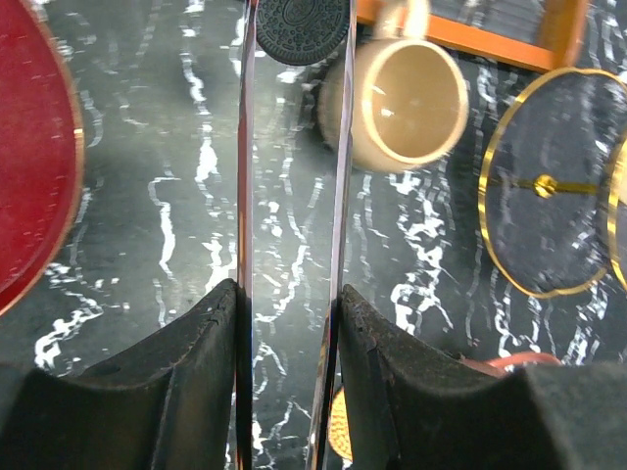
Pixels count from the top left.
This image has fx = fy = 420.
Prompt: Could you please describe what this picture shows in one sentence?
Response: Black gripper fingers and two long, shiny metal arms reach over a dark marbled surface with a tan mug, a red round dish and a gold-rimmed dark stand around them.

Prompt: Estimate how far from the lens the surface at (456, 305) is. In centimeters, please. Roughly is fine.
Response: 47cm.

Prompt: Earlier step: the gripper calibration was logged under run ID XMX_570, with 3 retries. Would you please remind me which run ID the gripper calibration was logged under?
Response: Run ID XMX_570

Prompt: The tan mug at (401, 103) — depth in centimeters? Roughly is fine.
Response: 35cm from the camera.

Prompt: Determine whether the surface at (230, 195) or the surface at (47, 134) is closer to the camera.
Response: Pretty sure it's the surface at (47, 134).

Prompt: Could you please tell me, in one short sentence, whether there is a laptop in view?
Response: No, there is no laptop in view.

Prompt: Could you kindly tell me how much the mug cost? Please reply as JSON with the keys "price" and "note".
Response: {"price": null, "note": "The photo can't show what the mug cost, so I can't tell."}

